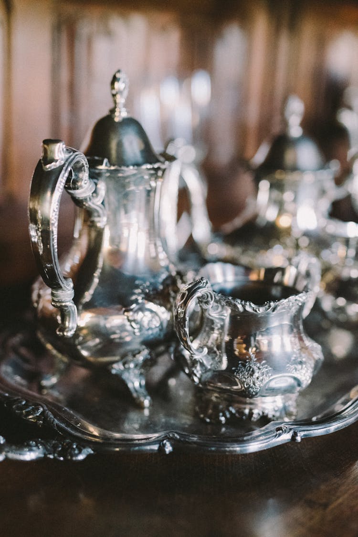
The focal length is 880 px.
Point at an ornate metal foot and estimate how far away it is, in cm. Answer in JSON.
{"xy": [134, 375], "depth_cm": 65.8}
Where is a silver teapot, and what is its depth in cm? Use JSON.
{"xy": [104, 251], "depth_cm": 65.5}
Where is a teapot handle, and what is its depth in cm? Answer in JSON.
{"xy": [46, 219], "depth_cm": 57.5}
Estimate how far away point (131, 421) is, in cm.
63.5
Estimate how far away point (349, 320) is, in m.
0.81
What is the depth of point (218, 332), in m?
0.63
